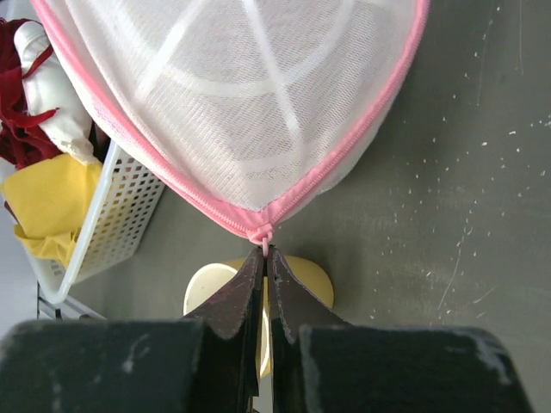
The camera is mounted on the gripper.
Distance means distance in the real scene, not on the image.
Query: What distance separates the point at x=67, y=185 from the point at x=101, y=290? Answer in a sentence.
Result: From the point at x=67, y=185 to the point at x=101, y=290 it is 20.6cm.
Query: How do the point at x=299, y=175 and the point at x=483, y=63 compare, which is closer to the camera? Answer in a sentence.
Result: In this photo, of the point at x=299, y=175 and the point at x=483, y=63, the one closer to the camera is the point at x=299, y=175.
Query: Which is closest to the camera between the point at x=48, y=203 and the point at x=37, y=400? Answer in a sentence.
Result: Of the point at x=48, y=203 and the point at x=37, y=400, the shallower in depth is the point at x=37, y=400.
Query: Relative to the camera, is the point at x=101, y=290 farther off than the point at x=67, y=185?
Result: Yep
